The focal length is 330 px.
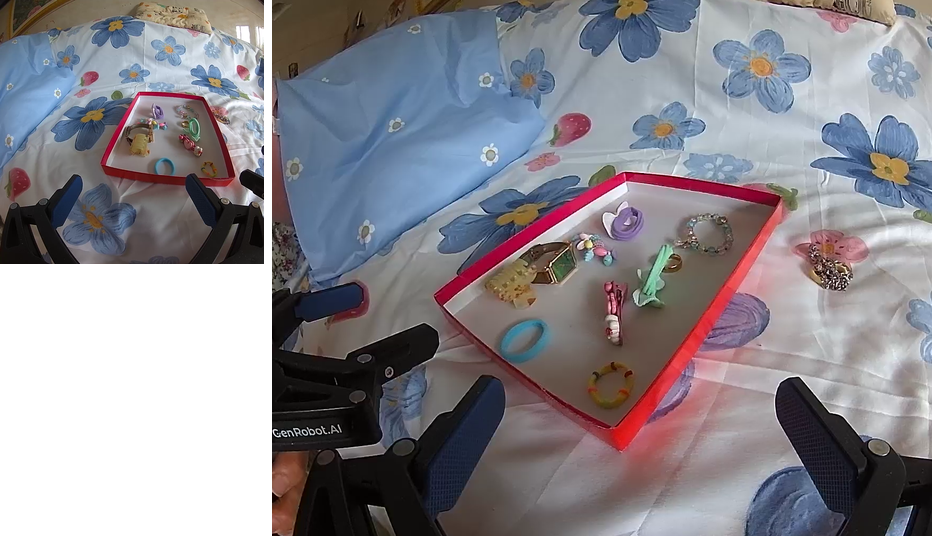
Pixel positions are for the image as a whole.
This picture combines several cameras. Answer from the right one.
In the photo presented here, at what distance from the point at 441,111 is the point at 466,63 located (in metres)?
0.165

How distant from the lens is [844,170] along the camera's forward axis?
396 mm

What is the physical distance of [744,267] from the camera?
0.226 meters

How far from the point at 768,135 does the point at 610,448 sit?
0.562 m

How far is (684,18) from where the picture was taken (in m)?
0.480

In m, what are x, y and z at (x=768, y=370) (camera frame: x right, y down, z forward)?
(0.098, 0.061, 0.168)

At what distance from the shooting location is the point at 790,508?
0.094 metres

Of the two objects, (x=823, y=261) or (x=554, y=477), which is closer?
(x=554, y=477)

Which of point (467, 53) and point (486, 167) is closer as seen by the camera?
point (486, 167)

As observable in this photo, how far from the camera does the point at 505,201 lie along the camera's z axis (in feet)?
1.800

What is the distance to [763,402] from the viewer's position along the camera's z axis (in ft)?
0.498

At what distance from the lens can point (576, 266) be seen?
11.95 inches

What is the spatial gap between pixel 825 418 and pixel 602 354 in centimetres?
15.6

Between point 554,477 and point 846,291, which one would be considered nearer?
point 554,477

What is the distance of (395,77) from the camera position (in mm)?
610

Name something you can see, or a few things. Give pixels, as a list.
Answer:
- beaded bracelet (708,233)
- shallow red tray (694,322)
- sparkly bracelet (830,268)

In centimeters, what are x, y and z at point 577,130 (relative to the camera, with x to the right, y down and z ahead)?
(-6.2, -31.8, 70.4)

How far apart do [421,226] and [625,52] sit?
20.65 inches
